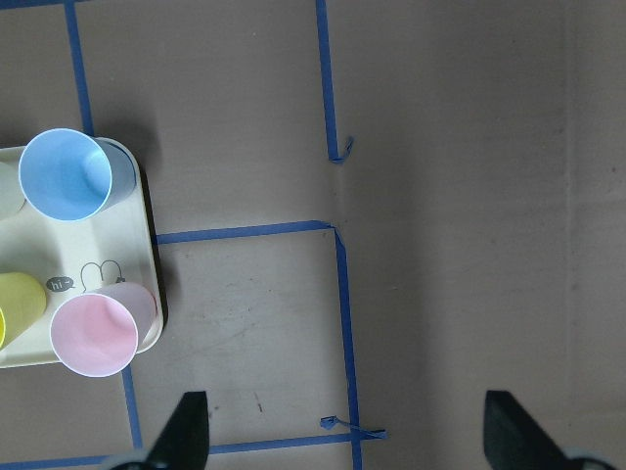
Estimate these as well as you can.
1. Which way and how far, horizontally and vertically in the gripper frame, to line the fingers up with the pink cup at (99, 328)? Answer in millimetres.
left 227 millimetres and down 64 millimetres
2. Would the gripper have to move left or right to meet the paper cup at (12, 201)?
left
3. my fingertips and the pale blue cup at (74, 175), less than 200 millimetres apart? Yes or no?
no
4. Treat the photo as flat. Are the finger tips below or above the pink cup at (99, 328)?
below
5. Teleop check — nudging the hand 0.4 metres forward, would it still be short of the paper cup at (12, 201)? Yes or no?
no
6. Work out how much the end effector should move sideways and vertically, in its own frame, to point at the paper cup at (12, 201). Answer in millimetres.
left 297 millimetres and up 61 millimetres
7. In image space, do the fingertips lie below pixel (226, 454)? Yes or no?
no
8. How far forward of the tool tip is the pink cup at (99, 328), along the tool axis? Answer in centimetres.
approximately 27.8 centimetres
